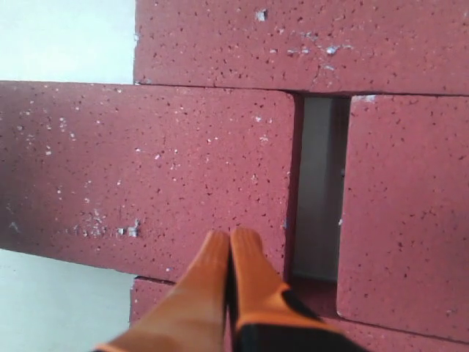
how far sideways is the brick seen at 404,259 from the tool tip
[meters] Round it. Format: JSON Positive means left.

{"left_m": -0.09}

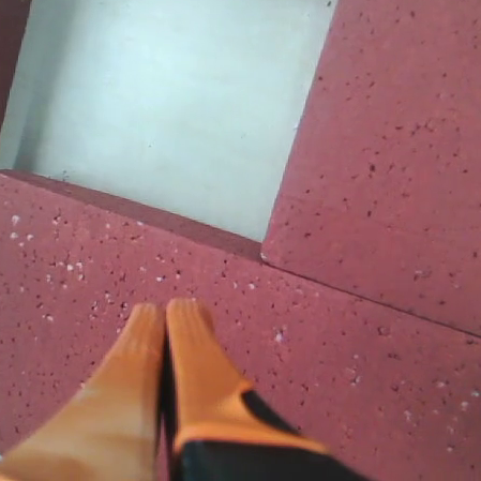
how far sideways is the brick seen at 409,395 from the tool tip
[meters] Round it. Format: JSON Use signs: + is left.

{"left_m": -0.08}

